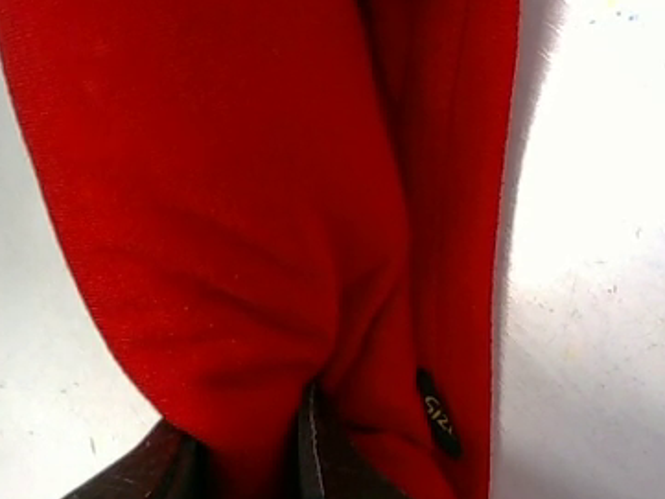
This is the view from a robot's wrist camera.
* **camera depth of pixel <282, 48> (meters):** 0.112
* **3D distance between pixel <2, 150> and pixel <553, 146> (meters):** 0.165
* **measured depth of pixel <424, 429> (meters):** 0.136
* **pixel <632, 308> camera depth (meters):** 0.123
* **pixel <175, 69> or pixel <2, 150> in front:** pixel <175, 69>
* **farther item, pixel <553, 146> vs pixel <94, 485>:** pixel <553, 146>
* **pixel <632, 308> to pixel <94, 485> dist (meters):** 0.089
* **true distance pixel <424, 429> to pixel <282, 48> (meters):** 0.073
